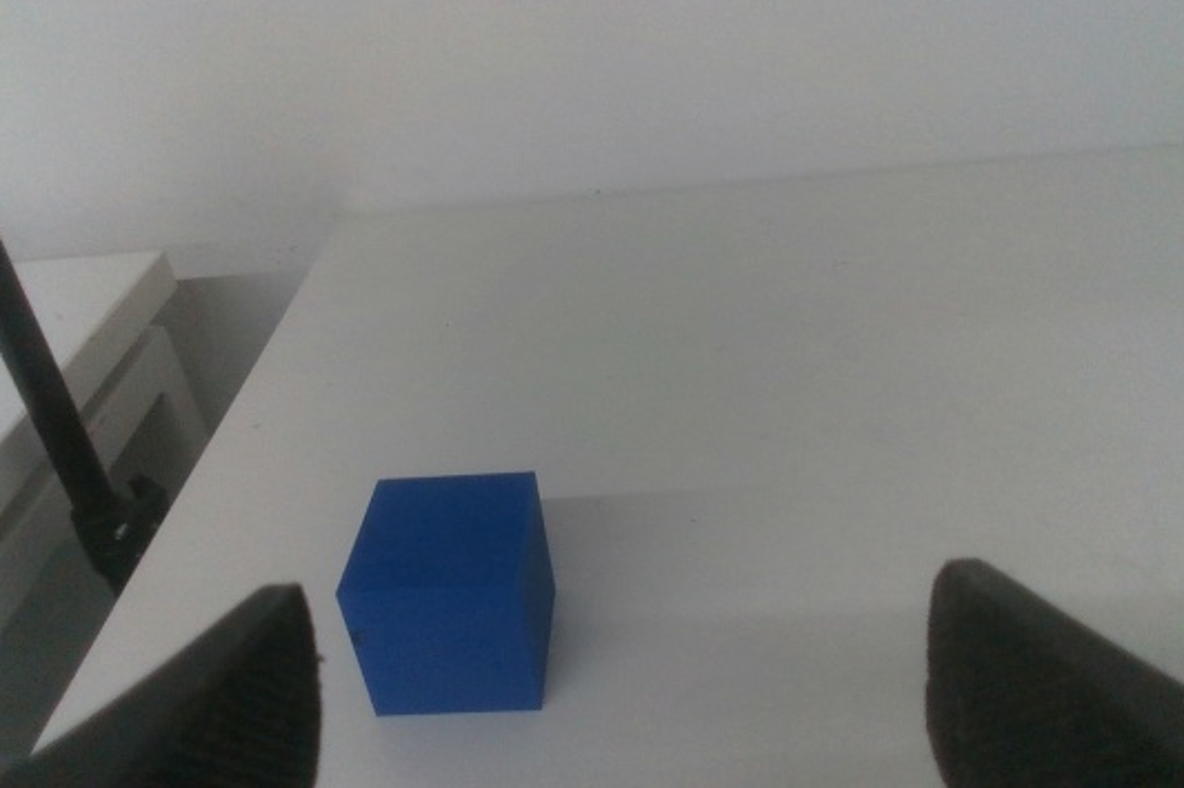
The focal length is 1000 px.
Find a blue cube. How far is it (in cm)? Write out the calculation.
Pixel: (449, 584)
Edge pixels: (441, 478), (451, 711)
Apparent size = √((451 − 441)² + (711 − 478)²) = 233 px
Physical size ≈ 6.4 cm
Distance from the camera = focal length × physical size / apparent size = 1000 × 6.4 / 233 = 27.5 cm
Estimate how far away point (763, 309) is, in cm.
46.9
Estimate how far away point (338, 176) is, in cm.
60.1
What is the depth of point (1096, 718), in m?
0.082
